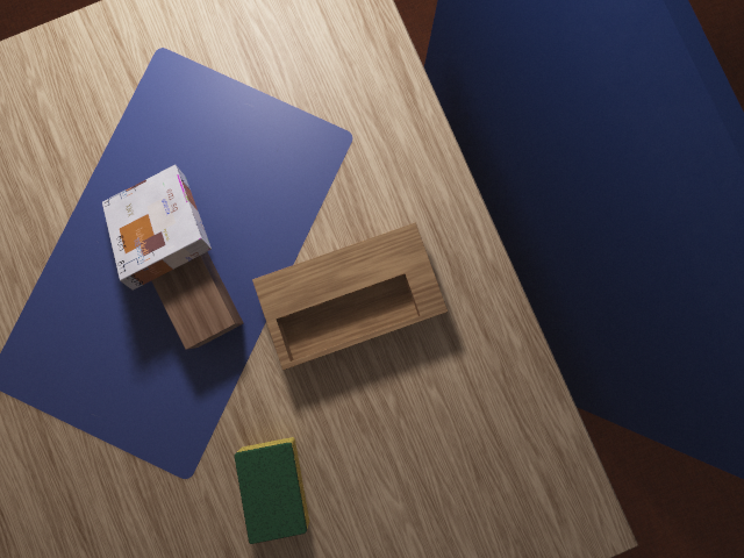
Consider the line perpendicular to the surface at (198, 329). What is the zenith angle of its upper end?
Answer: Roughly 0 degrees
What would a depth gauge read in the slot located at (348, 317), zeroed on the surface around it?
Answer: Roughly 2.3 centimetres
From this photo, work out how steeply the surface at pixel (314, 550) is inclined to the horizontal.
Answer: Roughly 0 degrees
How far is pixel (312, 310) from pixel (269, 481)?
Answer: Roughly 18.6 centimetres
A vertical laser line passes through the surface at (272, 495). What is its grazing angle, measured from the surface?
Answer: Roughly 90 degrees
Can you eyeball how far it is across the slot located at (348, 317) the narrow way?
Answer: Roughly 4.8 centimetres
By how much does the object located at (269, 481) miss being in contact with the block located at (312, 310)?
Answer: Roughly 7.7 centimetres
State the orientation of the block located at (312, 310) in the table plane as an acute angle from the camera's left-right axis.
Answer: Roughly 19 degrees
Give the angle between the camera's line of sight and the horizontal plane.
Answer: Roughly 86 degrees
